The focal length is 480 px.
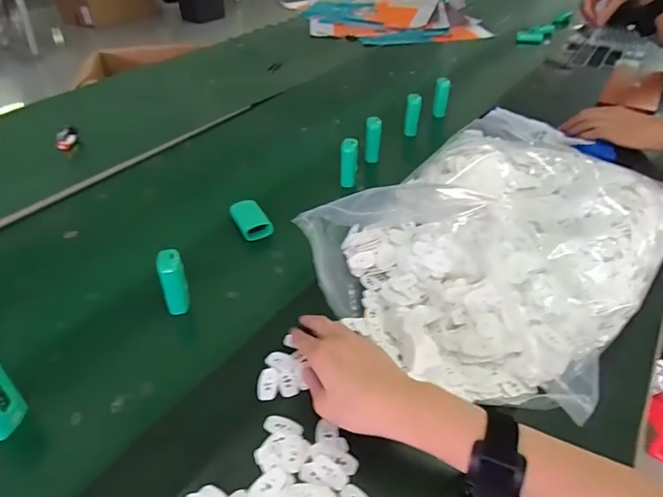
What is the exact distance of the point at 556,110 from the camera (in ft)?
3.14

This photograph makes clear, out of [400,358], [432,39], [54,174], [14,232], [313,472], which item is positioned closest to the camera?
[313,472]

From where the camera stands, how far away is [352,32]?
130.6 cm

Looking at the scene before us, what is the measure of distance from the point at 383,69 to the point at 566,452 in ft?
3.21

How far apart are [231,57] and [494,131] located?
0.63 meters

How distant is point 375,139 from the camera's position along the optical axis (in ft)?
2.48

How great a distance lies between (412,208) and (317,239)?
6.03 inches

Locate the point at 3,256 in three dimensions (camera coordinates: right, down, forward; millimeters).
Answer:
(-390, 10, 571)

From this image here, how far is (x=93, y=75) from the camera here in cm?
139.5

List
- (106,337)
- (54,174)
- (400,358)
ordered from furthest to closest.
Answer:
(54,174) → (106,337) → (400,358)

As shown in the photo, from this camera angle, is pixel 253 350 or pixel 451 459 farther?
pixel 253 350

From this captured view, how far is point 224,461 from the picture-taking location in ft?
1.25

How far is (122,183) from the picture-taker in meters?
0.72

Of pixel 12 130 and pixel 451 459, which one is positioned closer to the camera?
pixel 451 459

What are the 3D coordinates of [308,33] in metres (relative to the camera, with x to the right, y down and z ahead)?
(-0.061, -0.581, 1.298)

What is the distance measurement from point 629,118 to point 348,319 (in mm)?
653

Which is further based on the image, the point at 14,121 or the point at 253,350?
the point at 14,121

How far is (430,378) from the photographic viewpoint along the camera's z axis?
0.44 m

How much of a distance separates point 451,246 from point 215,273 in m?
0.29

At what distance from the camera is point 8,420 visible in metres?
0.41

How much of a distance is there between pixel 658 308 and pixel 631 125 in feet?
1.41

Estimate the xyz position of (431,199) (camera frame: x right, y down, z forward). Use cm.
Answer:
(12.4, -6.0, 59.2)

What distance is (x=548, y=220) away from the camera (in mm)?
581
